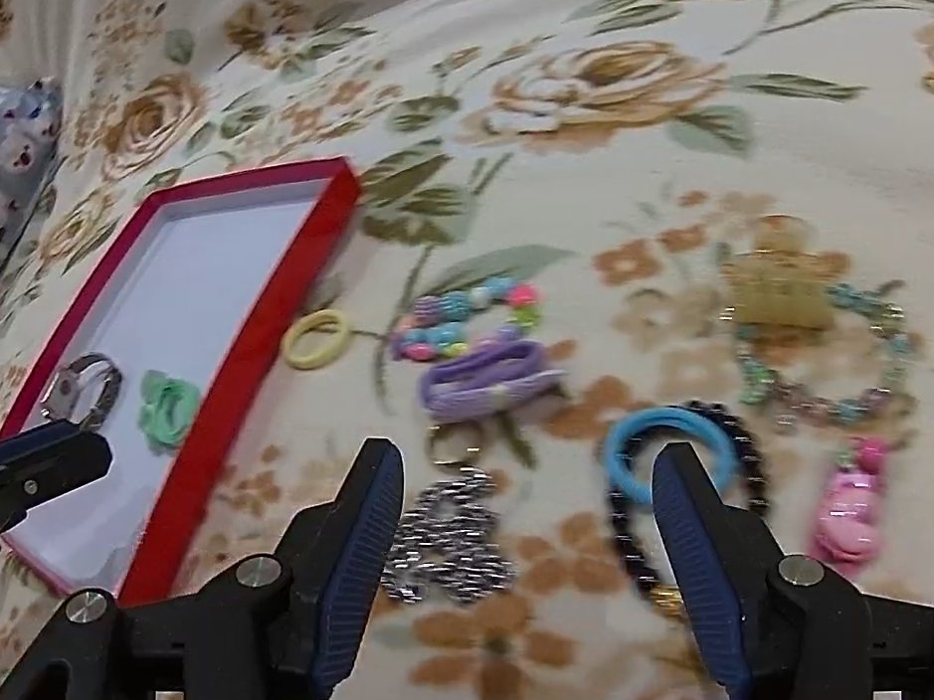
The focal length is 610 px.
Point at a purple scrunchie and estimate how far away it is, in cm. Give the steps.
Location: (495, 378)
Endpoints: (421, 405), (546, 358)
Span in the image = sqrt((546 - 421)^2 + (405 - 358)^2) = 134 px
Real span: about 4.9 cm
Distance = focal length * real span / span in the image = 610 * 4.9 / 134 = 22.3 cm
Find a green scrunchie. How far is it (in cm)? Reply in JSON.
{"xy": [169, 410], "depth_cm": 28.5}
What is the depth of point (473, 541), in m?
0.19
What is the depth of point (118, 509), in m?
0.26
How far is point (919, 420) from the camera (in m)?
0.16
